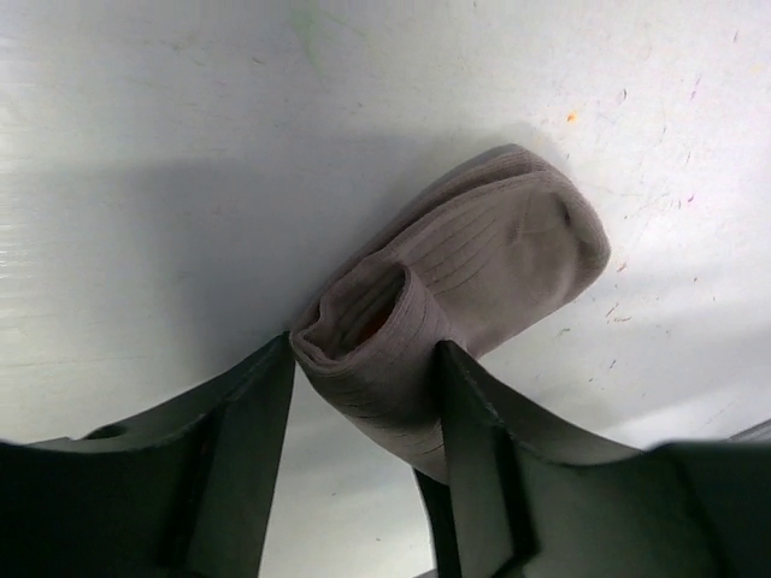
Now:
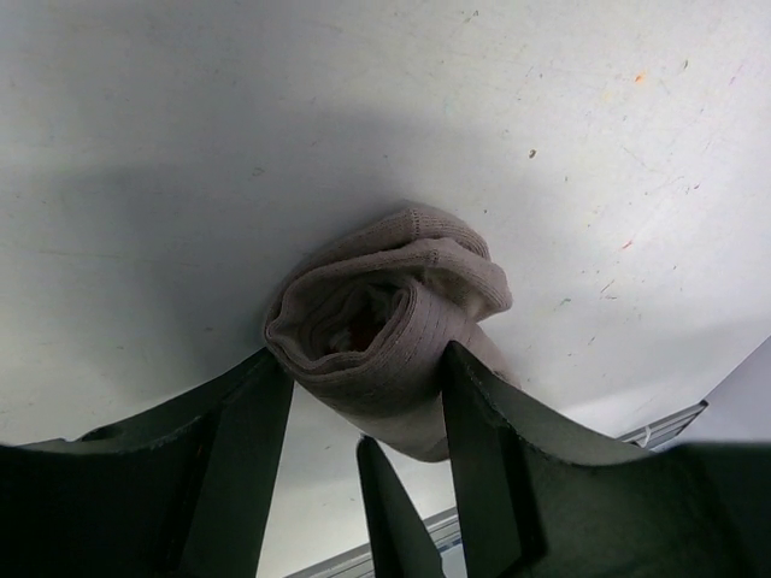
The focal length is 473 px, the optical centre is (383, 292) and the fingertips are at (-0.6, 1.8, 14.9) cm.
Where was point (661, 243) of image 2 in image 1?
[667, 259]
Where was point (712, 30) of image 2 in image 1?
[645, 57]
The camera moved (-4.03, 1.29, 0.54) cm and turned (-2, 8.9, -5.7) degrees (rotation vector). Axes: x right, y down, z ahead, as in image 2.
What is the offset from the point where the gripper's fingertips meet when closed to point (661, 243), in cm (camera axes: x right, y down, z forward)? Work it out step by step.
Same point in image 1: (667, 259)
Lens distortion: small
Without the rotation = (667, 259) rotated by (2, -8.9, 5.7) degrees = (578, 268)
Disparity in x = 578 - 661 = -83 px
Pixels from centre = 578 - 383 = 195 px
Depth = (focal length * move right - pixels from centre * move ahead) / disparity = (473 * (-4.03) - 195 * 0.54) / (-83) = (-1906.19 - 105.3) / (-83) = -2011.49 / (-83) = 24.2 cm
Right of the camera ≈ 14.4 cm
Down from the camera ≈ -2.5 cm
Offset = (right, down, depth) - fingertips = (14.4, -2.5, 24.2) - (-0.6, 1.8, 14.9) = (15.0, -4.3, 9.3) cm
Would closing now pinch that exact spot? no
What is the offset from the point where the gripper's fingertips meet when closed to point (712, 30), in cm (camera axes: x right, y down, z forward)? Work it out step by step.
Same point in image 1: (645, 57)
Lens distortion: small
Without the rotation = (645, 57) rotated by (2, -8.9, 5.7) degrees = (580, 76)
Disparity in x = 580 - 712 = -132 px
Pixels from centre = 580 - 383 = 197 px
Depth = (focal length * move right - pixels from centre * move ahead) / disparity = (473 * (-4.03) - 197 * 0.54) / (-132) = (-1906.19 - 106.38) / (-132) = -2012.57 / (-132) = 15.2 cm
Right of the camera ≈ 10.7 cm
Down from the camera ≈ -8.5 cm
Offset = (right, down, depth) - fingertips = (10.7, -8.5, 15.2) - (-0.6, 1.8, 14.9) = (11.3, -10.3, 0.3) cm
Would closing now pinch that exact spot? no
